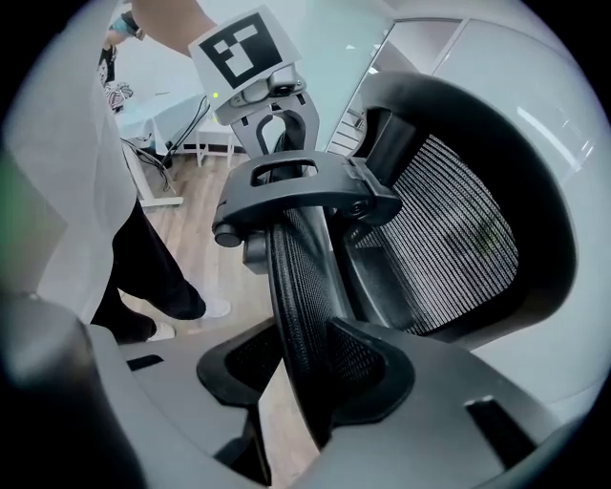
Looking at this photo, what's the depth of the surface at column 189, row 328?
58.1 cm or so.
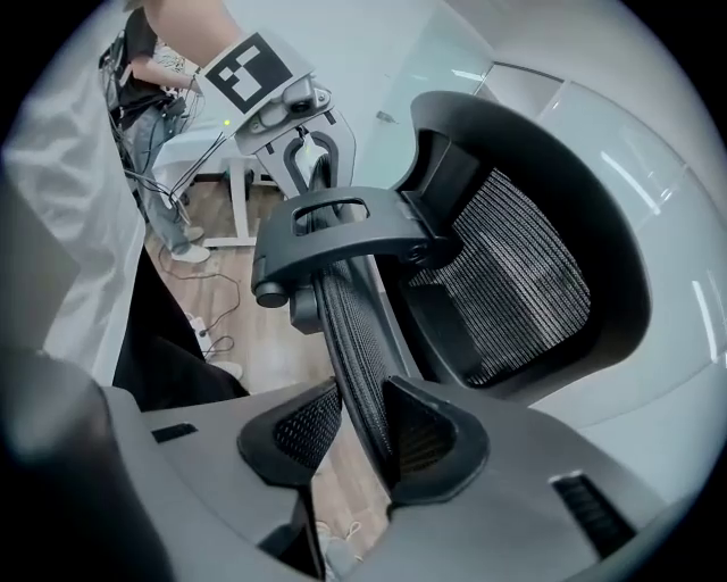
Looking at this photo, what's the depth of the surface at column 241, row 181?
63.7 cm or so.
